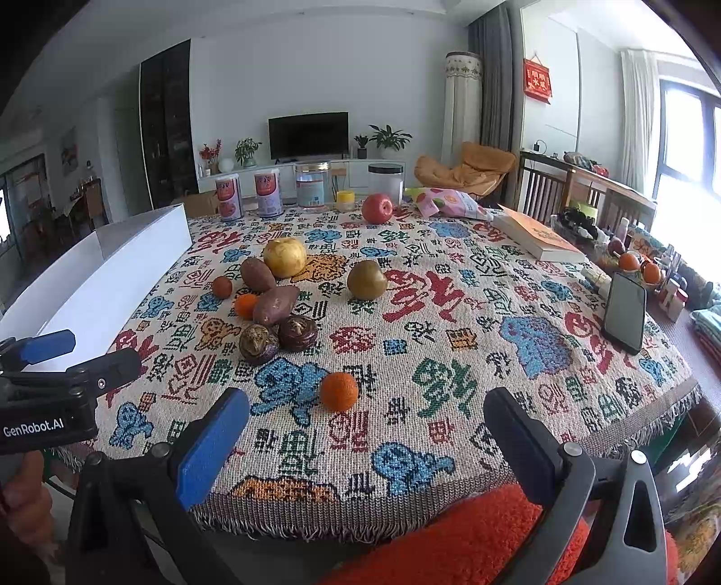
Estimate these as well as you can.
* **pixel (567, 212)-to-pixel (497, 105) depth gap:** 45.0 in
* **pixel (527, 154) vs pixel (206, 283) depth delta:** 57.0 in
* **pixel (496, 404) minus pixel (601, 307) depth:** -9.5 in
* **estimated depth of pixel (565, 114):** 65.6 in
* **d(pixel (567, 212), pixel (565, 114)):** 86.6 in
